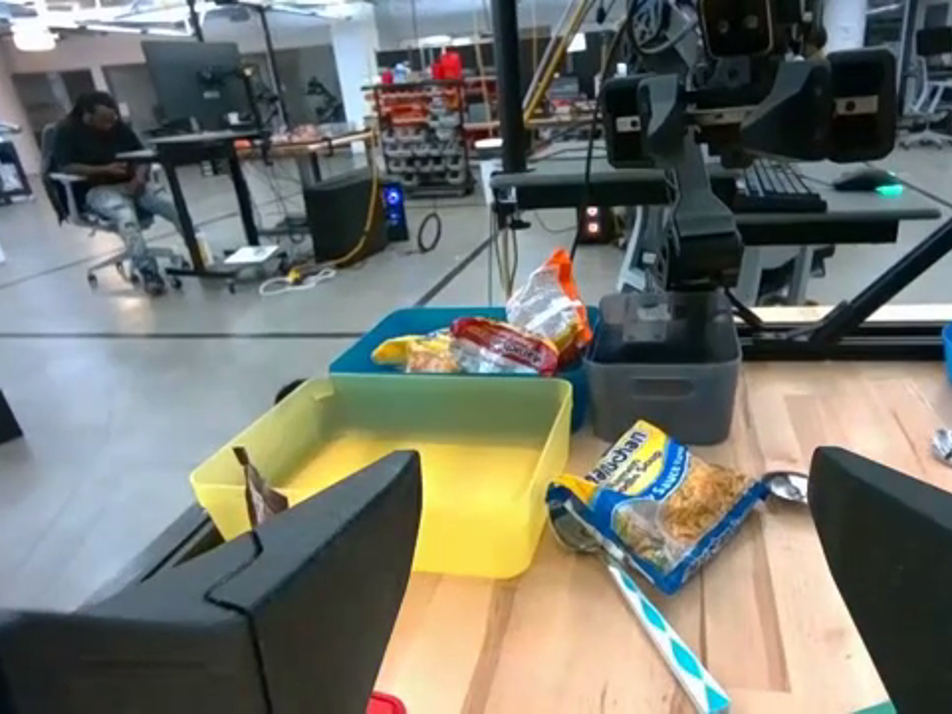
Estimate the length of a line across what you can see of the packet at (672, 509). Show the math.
True size: about 10.5 cm
Opposite edges: (599, 460), (721, 542)
Size in the image = sqrt((721 - 599)^2 + (542 - 460)^2) = 147 px
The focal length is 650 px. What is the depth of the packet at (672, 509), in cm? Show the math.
Distance from the camera = focal length * true size / size in the image = 650 * 10.5 / 147 = 46.4 cm
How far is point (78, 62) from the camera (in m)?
4.700
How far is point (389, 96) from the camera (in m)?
4.930
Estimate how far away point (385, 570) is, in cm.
9.0
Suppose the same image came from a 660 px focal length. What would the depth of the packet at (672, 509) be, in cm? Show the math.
Distance from the camera = focal length * true size / size in the image = 660 * 10.5 / 147 = 47.1 cm
